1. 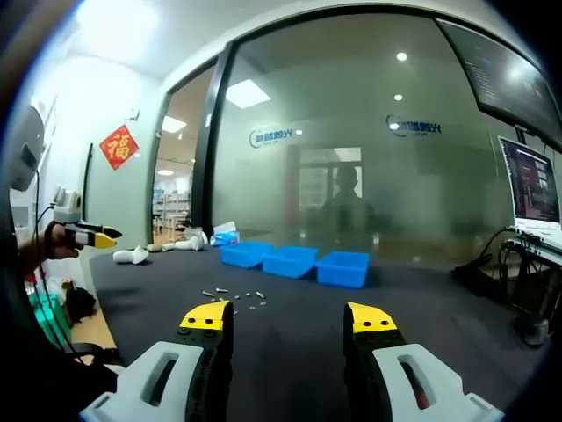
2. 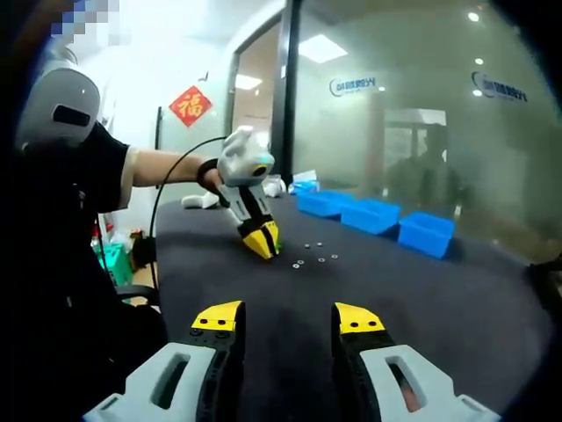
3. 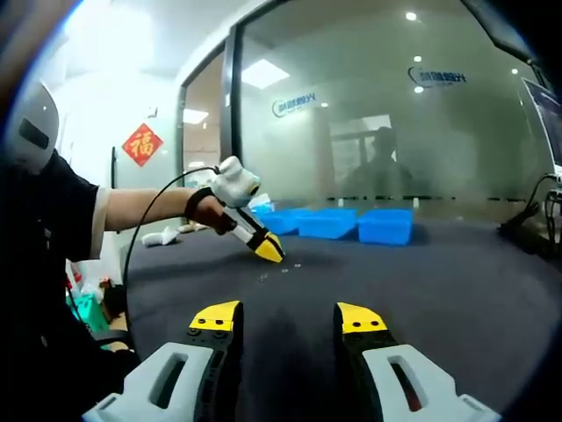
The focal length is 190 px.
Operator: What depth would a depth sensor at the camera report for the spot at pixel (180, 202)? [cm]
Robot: 29.3
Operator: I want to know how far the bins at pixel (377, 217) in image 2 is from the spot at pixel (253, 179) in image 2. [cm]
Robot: 27.7
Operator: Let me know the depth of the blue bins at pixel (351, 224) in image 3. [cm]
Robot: 47.7
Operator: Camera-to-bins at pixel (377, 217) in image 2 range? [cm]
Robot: 38.1
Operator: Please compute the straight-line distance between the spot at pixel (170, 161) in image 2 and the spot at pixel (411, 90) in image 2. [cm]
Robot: 76.7
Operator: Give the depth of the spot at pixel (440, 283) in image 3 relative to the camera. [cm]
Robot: 16.4
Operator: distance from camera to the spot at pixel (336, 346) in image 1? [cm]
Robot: 19.6
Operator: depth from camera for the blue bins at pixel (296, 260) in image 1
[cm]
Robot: 46.2
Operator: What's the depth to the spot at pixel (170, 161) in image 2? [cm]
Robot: 28.0
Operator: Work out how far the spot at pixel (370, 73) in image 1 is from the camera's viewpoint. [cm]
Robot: 59.7
